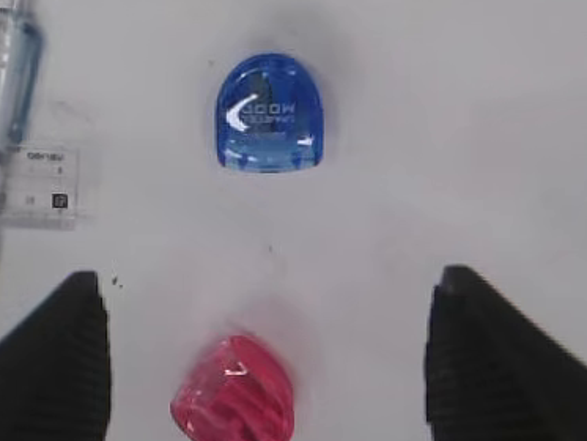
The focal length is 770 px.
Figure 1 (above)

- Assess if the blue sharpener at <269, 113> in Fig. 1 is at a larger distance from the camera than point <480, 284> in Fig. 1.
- yes
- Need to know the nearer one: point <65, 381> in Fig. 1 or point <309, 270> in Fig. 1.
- point <65, 381> in Fig. 1
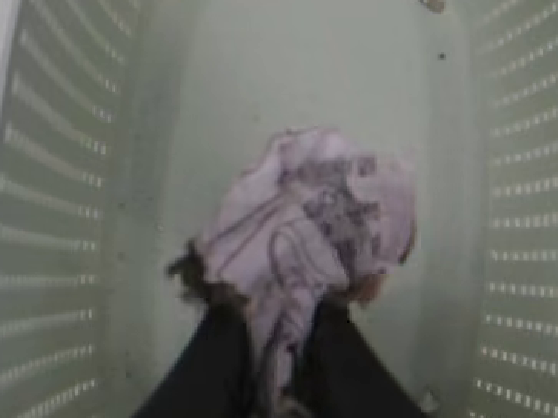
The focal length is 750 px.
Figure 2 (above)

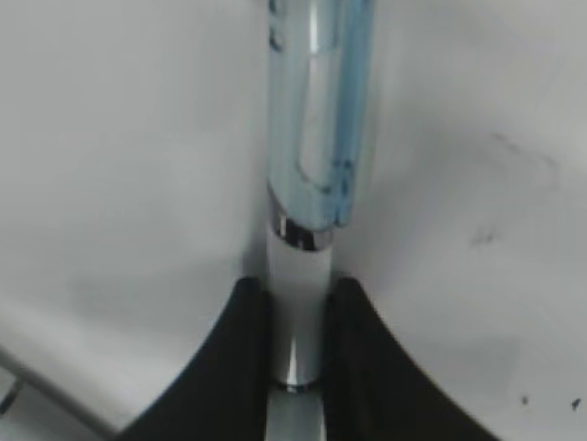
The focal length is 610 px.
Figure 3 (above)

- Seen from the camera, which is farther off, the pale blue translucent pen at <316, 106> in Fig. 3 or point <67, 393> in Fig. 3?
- point <67, 393> in Fig. 3
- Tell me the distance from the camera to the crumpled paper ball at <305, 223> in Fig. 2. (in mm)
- 111 mm
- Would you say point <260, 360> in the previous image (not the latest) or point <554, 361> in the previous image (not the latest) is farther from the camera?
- point <554, 361> in the previous image (not the latest)
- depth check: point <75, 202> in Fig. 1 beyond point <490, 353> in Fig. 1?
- yes
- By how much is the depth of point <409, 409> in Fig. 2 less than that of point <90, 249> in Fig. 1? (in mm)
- 194 mm
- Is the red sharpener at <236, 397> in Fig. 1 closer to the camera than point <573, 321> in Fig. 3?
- no
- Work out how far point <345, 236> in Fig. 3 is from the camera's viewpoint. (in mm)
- 116 mm
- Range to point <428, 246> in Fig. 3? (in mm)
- 117 mm
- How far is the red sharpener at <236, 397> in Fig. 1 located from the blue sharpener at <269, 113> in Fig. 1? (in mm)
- 100 mm
